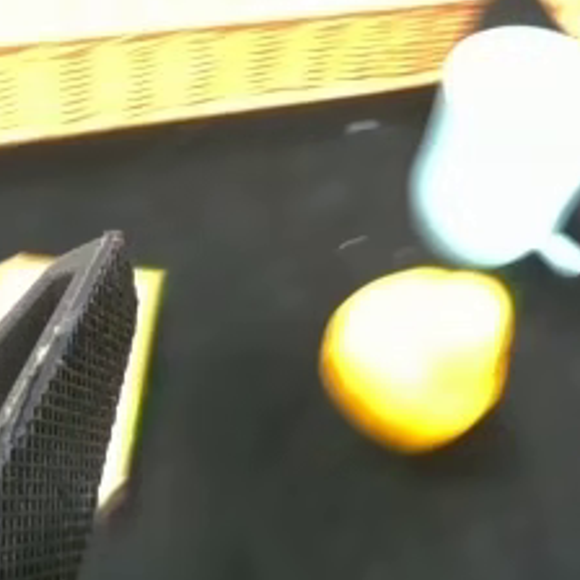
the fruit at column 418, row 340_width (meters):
0.08
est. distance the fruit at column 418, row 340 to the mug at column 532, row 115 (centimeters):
15
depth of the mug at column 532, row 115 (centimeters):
41
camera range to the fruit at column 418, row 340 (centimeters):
32
